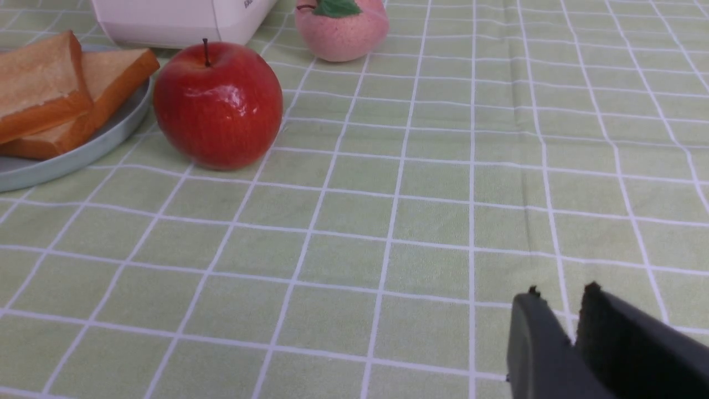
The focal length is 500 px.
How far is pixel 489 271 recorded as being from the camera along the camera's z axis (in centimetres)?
27.6

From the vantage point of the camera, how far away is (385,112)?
1.286 ft

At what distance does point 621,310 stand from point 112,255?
0.27 metres

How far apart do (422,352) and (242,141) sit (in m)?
0.17

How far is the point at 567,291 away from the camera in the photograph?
266mm

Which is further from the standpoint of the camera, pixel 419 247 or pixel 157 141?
pixel 157 141

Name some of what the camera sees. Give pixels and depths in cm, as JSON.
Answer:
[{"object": "bread", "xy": [38, 88], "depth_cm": 34.0}]

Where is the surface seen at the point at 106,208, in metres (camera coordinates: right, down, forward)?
(-0.163, 0.000, 0.318)

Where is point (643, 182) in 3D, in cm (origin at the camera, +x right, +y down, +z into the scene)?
(18.0, -1.7, 32.7)

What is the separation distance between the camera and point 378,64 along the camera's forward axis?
44.8cm

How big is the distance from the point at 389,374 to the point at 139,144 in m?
0.25

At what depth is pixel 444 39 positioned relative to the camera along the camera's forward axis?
48.1 centimetres

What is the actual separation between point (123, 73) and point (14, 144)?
88 mm

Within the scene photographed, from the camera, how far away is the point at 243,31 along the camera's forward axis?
434mm

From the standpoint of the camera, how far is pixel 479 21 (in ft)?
1.67

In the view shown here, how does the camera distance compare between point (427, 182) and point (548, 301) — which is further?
point (427, 182)

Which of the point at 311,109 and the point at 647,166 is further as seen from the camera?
the point at 311,109

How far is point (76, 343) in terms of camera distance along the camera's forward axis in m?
0.25
